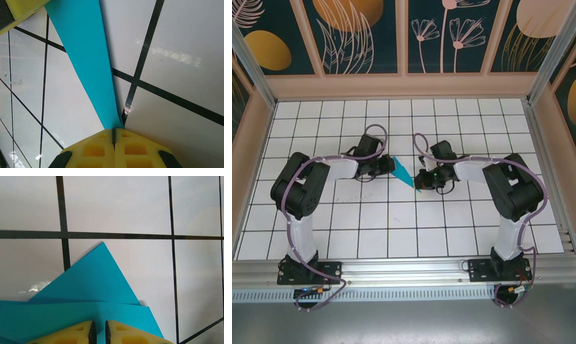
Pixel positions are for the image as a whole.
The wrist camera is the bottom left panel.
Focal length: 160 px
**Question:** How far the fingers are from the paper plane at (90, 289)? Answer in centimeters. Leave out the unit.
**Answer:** 2.4

